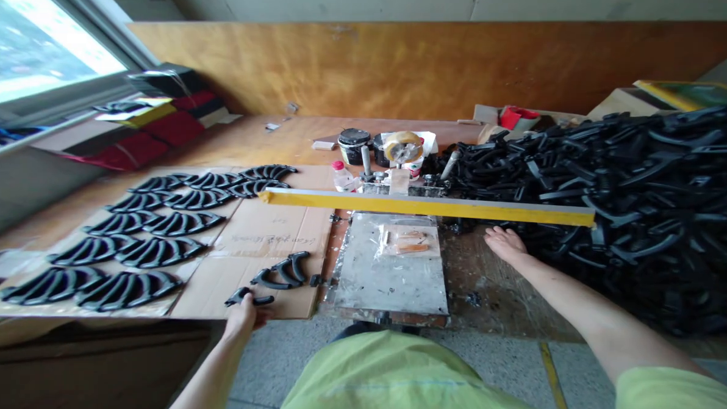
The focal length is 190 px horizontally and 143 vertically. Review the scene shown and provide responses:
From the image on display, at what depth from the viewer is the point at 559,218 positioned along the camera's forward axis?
126mm

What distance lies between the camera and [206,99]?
3.641ft

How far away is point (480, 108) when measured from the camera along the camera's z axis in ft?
2.505

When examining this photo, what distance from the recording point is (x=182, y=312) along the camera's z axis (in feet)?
1.667

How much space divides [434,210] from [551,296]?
1.198 ft

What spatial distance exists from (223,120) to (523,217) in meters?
1.617

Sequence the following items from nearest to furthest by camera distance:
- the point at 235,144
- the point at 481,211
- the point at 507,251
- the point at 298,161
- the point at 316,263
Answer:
the point at 481,211 < the point at 507,251 < the point at 316,263 < the point at 298,161 < the point at 235,144

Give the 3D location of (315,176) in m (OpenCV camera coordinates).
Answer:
(-0.192, -0.153, 0.789)

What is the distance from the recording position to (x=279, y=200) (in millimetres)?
162

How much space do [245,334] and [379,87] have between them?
51.56 inches

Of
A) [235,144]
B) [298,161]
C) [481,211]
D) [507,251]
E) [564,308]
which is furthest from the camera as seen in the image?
[235,144]

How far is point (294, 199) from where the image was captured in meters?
0.159

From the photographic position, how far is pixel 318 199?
0.156m

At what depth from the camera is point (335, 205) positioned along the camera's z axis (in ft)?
0.507

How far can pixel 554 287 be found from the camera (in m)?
0.295

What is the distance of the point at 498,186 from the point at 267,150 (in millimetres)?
1021

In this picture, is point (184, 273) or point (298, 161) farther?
point (298, 161)

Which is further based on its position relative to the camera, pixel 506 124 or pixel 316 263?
pixel 506 124

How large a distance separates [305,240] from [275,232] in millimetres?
109

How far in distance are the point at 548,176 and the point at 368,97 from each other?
3.285 ft

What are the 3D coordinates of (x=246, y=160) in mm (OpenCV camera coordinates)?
(-543, -272, 942)

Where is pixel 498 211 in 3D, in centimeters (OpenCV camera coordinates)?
(10.1, 0.7, 13.5)
